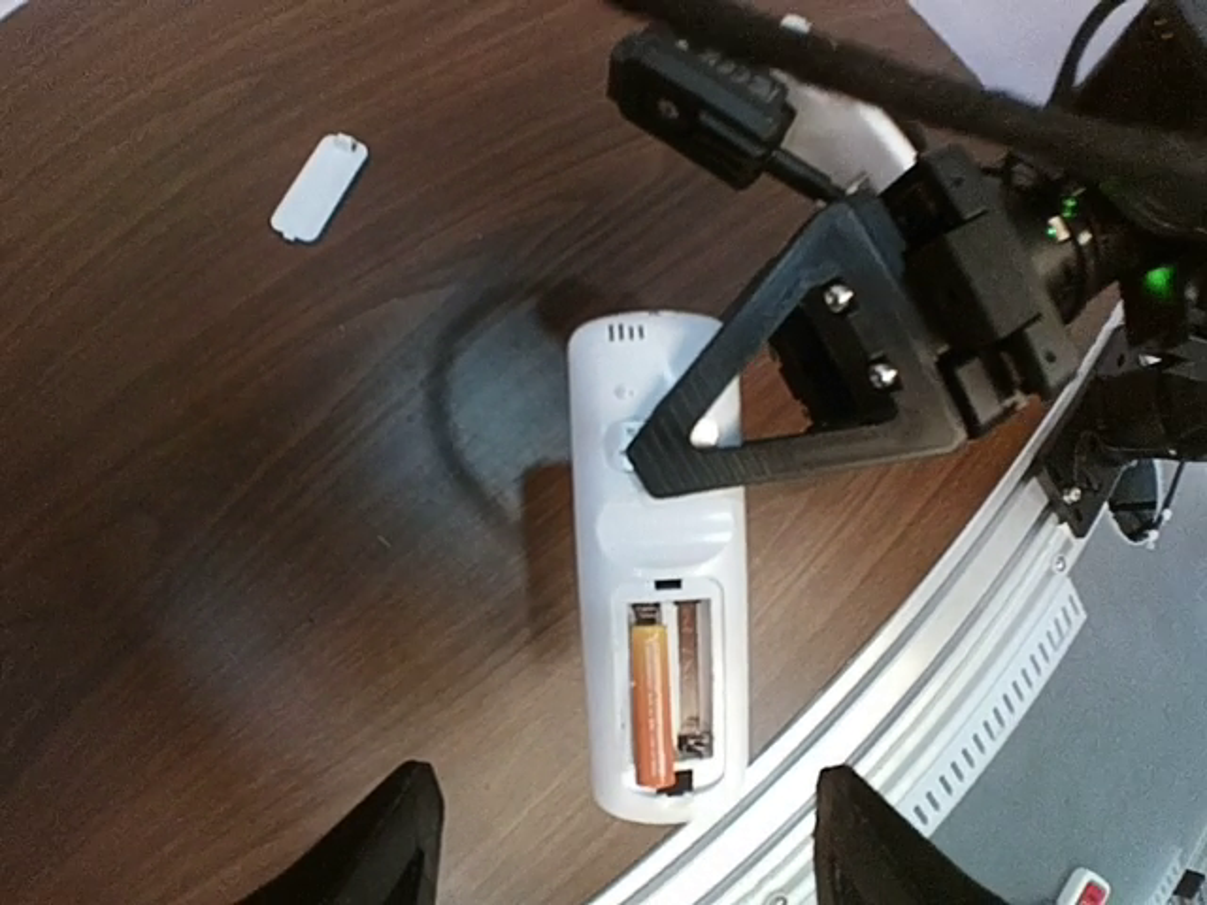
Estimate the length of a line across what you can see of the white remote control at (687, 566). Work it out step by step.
Actual size ≈ 4.3 cm
Opposite edges: (580, 571), (746, 564)
Apparent size = √((746 − 580)² + (571 − 564)²) = 166 px
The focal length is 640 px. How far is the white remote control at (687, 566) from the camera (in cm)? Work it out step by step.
Distance from the camera = focal length × actual size / apparent size = 640 × 4.3 / 166 = 16.6 cm
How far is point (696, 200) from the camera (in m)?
0.322
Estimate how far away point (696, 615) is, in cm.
16.0
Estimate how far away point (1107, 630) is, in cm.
35.8
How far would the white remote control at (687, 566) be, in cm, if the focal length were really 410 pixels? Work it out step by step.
Distance from the camera = focal length × actual size / apparent size = 410 × 4.3 / 166 = 10.6 cm
